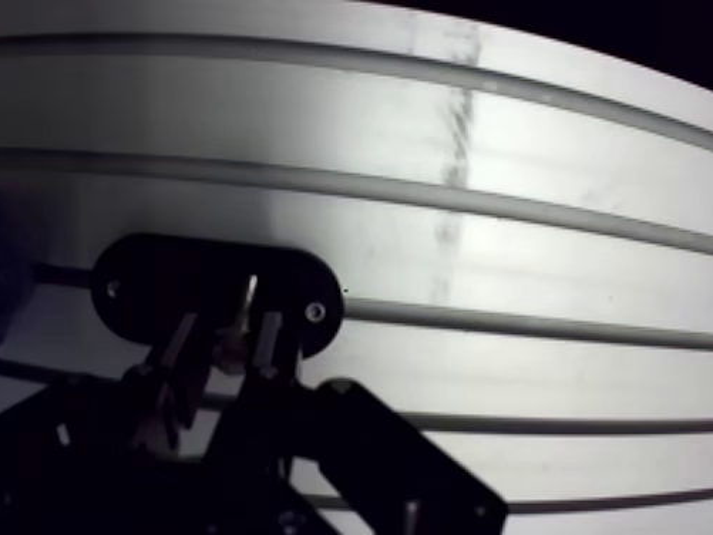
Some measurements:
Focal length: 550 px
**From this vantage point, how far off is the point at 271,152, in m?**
0.208

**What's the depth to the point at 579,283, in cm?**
22.9

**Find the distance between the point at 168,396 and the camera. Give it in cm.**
12.9

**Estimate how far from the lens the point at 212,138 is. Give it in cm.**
20.4

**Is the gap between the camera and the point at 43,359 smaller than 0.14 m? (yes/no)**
no

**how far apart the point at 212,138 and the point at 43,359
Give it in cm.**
12.9

